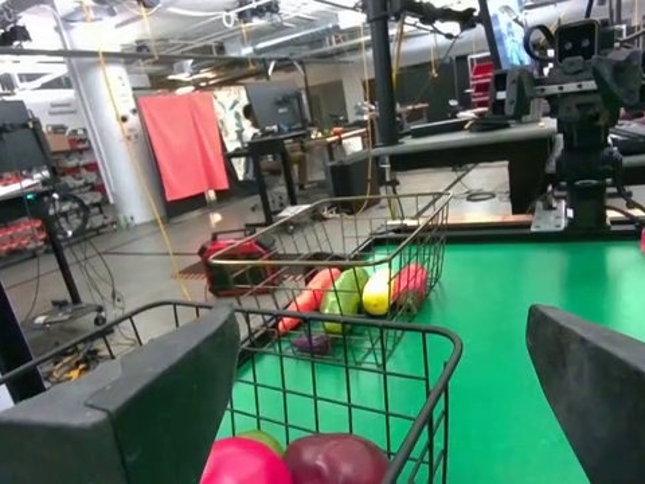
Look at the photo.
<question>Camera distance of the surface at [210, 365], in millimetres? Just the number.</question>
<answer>88</answer>
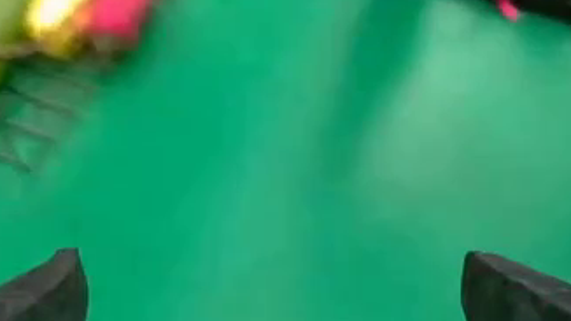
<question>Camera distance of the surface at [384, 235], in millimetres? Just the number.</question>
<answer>381</answer>
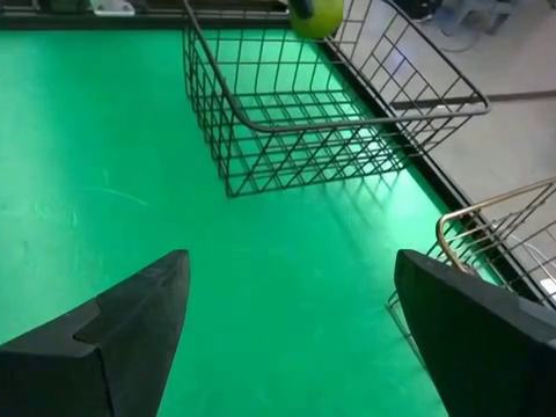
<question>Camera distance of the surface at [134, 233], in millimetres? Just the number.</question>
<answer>328</answer>
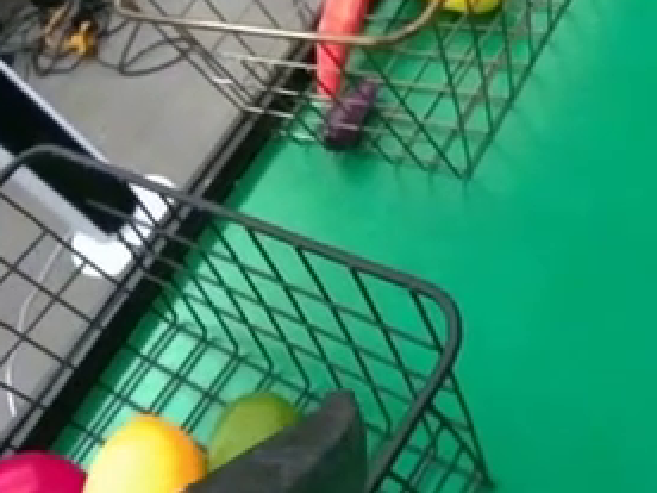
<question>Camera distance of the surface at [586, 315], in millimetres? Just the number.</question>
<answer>352</answer>
